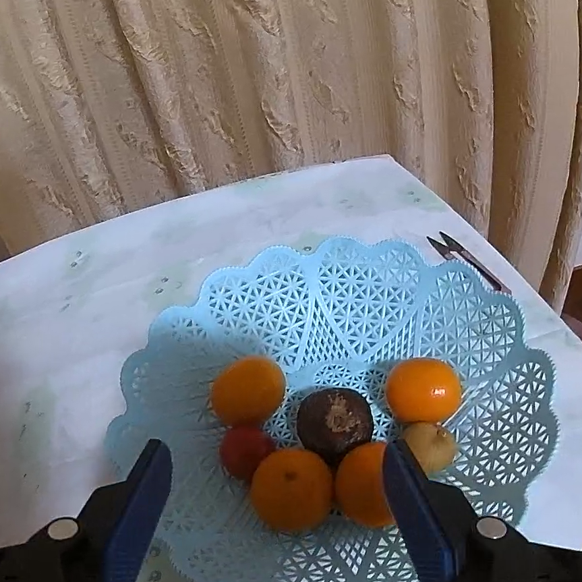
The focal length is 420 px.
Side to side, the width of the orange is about 38 millimeters.
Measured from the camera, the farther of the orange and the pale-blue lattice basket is the pale-blue lattice basket.
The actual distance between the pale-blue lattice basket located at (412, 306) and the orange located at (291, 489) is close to 136 millimeters.
